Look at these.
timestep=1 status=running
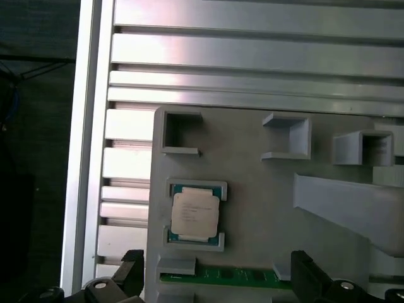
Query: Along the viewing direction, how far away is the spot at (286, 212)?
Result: about 24.4 cm
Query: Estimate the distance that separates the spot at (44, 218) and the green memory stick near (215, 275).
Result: about 112.7 cm
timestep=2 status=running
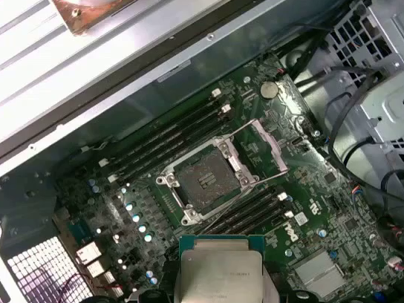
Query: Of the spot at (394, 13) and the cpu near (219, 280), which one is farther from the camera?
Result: the spot at (394, 13)
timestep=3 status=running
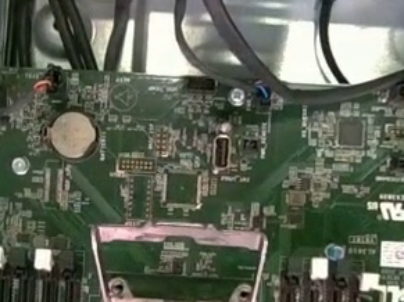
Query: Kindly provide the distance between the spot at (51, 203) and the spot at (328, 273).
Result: about 12.4 cm
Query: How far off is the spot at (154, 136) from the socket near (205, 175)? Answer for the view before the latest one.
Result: about 7.4 cm
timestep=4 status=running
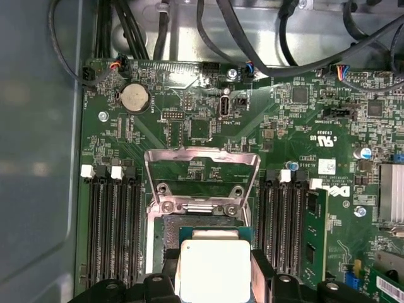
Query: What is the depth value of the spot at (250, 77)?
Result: about 17.6 cm
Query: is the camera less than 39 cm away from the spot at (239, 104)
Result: yes
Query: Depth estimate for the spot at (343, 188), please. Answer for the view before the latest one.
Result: about 24.6 cm
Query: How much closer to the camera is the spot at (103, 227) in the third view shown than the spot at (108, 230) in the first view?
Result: 6.7 cm
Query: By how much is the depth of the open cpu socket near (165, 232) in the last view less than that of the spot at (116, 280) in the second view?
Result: 14.4 cm
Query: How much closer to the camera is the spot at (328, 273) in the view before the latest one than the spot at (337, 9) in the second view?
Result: 9.7 cm
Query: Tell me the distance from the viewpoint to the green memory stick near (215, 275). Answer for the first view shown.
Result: about 22.7 cm
